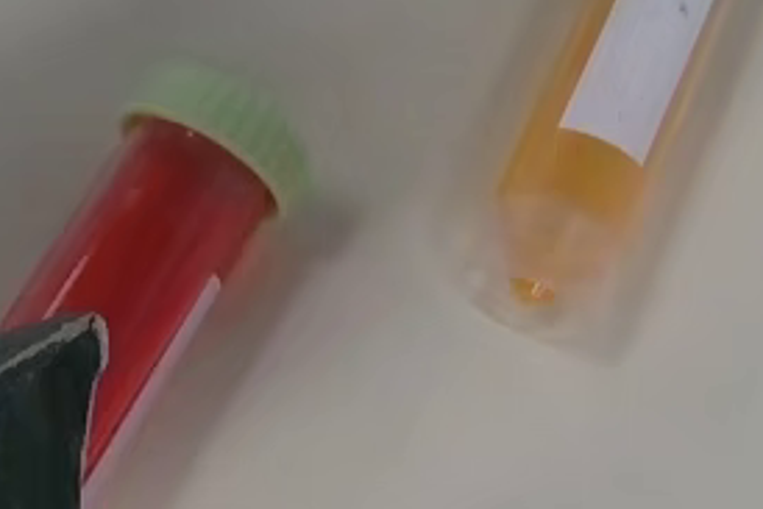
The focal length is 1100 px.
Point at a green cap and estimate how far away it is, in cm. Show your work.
Location: (193, 95)
Edge pixels: (145, 78), (308, 175)
Span in pixels = √((308 - 145)² + (175 - 78)²) = 190 px
Real span ≈ 3.5 cm
Distance from the camera = focal length × real span / span in pixels = 1100 × 3.5 / 190 = 20.3 cm
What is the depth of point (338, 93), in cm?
23.5
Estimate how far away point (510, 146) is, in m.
0.239
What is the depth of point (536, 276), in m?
0.221
